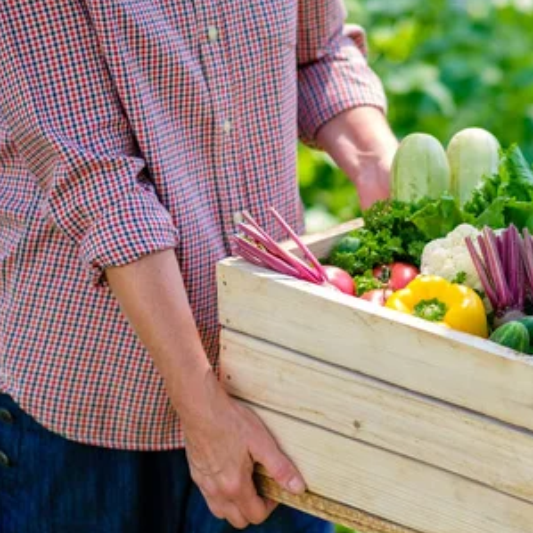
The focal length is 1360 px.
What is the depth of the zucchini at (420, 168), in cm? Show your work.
Endpoints: (417, 132), (417, 203)
Real size ≈ 12.8 cm
Size in pixels = 203 − 132 = 71 px
Depth = focal length × real size ÷ size in pixels = 1360 × 12.8 ÷ 71 = 245.2 cm
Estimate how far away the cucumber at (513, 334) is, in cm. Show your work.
Endpoints: (490, 336), (530, 336)
Real size ≈ 5.8 cm
Size in pixels = 530 − 490 = 40 px
Depth = focal length × real size ÷ size in pixels = 1360 × 5.8 ÷ 40 = 197.2 cm
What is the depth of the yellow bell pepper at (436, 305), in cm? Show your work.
Endpoints: (386, 298), (488, 332)
Real size ≈ 16.5 cm
Size in pixels = √((488 − 386)² + (332 − 298)²) = 108 px
Depth = focal length × real size ÷ size in pixels = 1360 × 16.5 ÷ 108 = 207.8 cm
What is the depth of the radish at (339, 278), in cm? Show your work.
Endpoints: (322, 267), (355, 289)
Real size ≈ 6.5 cm
Size in pixels = √((355 − 322)² + (289 − 267)²) = 40 px
Depth = focal length × real size ÷ size in pixels = 1360 × 6.5 ÷ 40 = 221.0 cm
